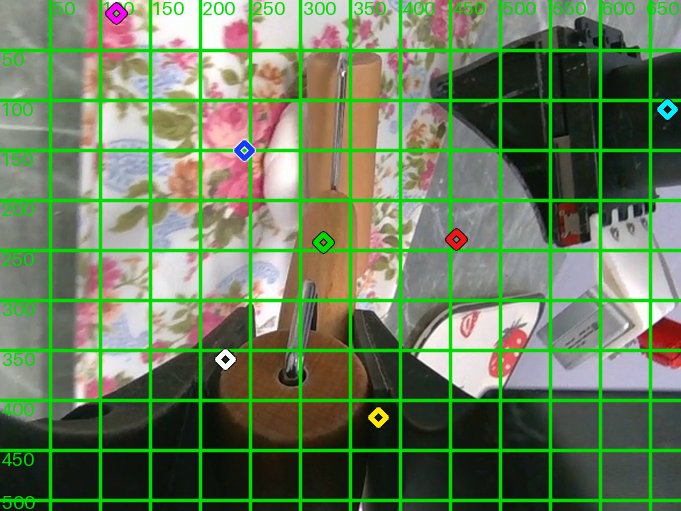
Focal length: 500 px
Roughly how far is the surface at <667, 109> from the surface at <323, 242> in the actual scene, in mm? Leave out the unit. 152
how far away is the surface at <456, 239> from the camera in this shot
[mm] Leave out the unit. 424
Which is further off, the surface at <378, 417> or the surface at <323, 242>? surface at <323, 242>
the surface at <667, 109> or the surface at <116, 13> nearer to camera surface at <116, 13>
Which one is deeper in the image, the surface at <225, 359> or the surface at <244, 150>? surface at <244, 150>
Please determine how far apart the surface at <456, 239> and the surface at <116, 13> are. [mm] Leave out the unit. 315
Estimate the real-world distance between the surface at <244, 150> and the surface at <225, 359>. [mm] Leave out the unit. 150
